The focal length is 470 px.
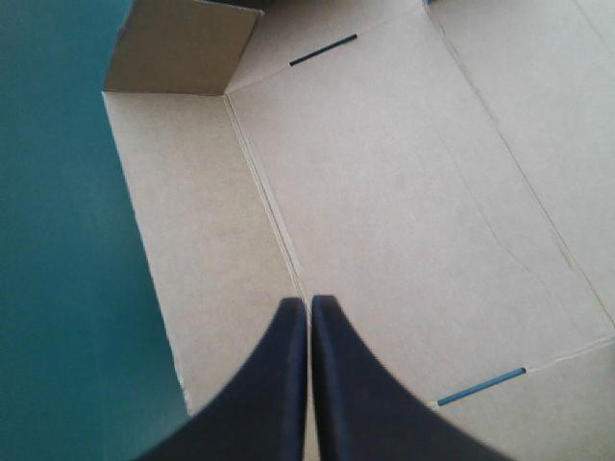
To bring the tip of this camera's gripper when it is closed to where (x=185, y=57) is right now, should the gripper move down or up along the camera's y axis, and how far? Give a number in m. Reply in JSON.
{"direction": "up", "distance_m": 0.137}

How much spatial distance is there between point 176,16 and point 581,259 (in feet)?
1.016

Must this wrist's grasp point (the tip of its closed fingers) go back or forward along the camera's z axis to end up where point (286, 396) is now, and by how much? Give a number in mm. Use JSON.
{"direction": "back", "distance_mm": 45}

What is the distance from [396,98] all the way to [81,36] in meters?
0.278

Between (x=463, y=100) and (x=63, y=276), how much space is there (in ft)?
1.096

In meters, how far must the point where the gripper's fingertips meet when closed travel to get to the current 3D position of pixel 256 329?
0.192

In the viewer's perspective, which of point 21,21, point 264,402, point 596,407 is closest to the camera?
point 264,402

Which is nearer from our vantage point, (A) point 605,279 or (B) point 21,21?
(A) point 605,279

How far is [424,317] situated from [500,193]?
4.10 inches

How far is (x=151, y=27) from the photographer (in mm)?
304

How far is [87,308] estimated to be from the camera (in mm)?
363

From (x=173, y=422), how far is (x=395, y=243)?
0.659 feet

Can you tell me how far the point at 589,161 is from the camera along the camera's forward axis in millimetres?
333

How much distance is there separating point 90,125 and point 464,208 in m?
0.303

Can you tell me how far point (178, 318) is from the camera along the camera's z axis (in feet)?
0.918

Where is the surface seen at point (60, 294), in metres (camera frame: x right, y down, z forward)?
(-0.187, 0.067, 0.368)

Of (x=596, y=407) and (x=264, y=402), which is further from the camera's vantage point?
(x=596, y=407)

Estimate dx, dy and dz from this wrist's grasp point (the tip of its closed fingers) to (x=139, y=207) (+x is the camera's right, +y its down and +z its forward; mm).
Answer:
(-106, -31, 183)

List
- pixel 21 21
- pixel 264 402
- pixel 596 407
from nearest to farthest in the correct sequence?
pixel 264 402 → pixel 596 407 → pixel 21 21

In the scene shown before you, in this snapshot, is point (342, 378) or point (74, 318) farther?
point (74, 318)

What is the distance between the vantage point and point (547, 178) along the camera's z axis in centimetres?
33.7

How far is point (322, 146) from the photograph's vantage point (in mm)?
370

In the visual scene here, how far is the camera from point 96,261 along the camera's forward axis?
370 mm

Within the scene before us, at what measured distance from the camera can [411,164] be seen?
0.356 m

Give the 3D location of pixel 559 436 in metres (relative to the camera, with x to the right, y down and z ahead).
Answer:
(0.158, 0.142, 0.297)

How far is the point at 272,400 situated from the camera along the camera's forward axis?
7.3 cm

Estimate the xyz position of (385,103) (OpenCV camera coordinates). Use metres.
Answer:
(0.064, -0.081, 0.369)
